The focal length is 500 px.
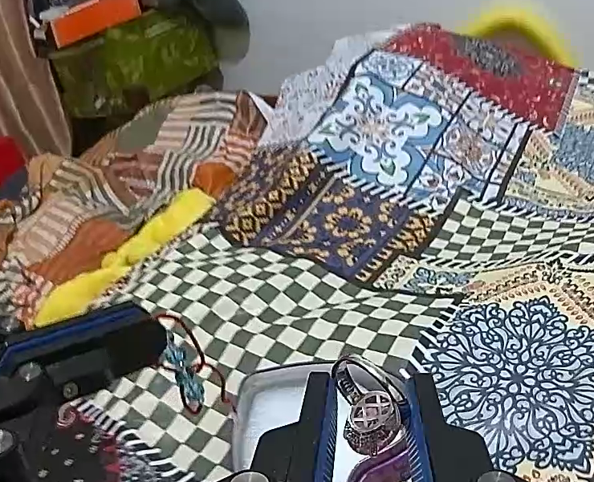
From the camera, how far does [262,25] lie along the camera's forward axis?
1.58 meters

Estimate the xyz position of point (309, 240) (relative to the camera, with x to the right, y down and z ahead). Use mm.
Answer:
(11, -1, 435)

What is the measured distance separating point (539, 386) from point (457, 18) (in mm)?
1245

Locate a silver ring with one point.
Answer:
(369, 407)

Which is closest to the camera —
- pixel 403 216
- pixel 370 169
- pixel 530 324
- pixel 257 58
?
pixel 530 324

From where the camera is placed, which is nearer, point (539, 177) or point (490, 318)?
point (490, 318)

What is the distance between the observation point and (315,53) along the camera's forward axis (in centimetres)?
154.7

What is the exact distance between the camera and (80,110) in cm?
164.1

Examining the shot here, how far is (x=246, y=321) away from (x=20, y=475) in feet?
0.82

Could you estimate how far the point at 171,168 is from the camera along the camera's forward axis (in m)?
0.96

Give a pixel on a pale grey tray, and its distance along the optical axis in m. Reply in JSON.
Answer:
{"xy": [258, 407], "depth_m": 0.262}

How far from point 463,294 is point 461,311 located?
25mm

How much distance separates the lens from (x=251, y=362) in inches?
12.21

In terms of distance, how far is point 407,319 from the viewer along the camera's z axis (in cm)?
30.8

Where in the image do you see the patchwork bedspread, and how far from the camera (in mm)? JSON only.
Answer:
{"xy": [547, 364], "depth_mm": 246}

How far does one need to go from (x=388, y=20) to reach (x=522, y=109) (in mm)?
924

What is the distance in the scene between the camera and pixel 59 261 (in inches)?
28.83

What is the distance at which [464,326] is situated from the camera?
11.19 inches

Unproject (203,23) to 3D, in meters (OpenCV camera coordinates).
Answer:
(-0.343, -0.757, 1.602)

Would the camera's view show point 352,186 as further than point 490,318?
Yes
